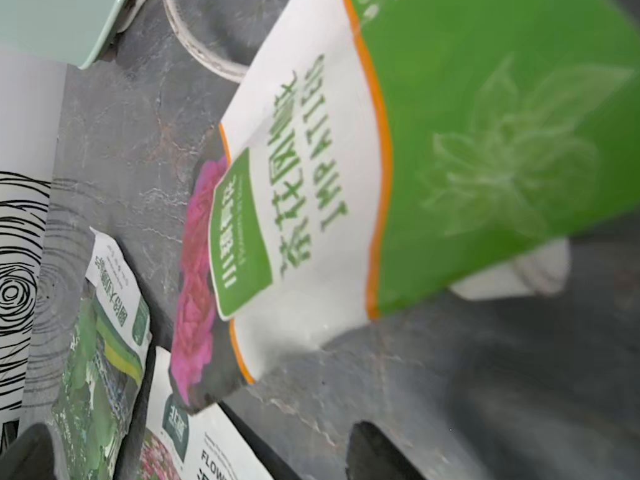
Input: In three-dimensional space, how far apart are point [341, 416] and point [46, 35]? Round it. Don't use digits.
Output: twenty-seven centimetres
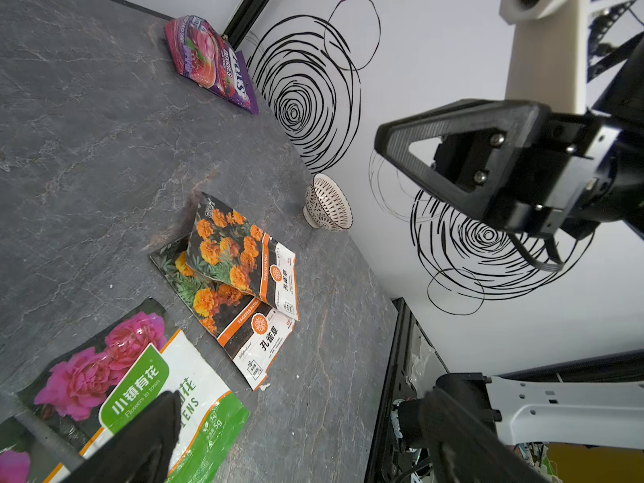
Input: In three-dimensional space, how far apart are point [321, 193] and point [36, 230]? Round it. Don't use digits.
Output: forty-three centimetres
